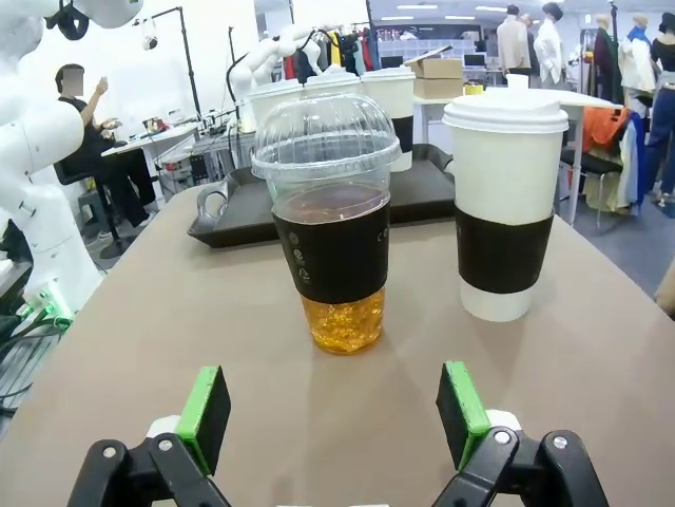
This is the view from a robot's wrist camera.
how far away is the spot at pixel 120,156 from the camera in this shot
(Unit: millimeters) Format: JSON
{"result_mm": 2188}

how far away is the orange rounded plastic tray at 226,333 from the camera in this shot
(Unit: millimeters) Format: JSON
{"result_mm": null}

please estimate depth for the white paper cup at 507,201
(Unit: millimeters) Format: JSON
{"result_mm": 230}

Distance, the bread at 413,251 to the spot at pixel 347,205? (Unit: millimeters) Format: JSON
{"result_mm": null}

